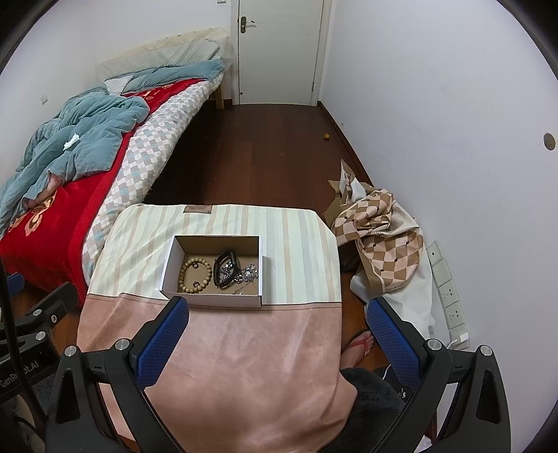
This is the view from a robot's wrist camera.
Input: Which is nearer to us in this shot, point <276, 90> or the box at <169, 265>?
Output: The box at <169, 265>
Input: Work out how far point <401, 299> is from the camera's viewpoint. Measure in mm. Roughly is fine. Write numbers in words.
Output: Six hundred ninety-three millimetres
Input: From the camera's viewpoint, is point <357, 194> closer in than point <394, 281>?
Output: No
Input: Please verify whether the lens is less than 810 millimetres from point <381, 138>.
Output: No
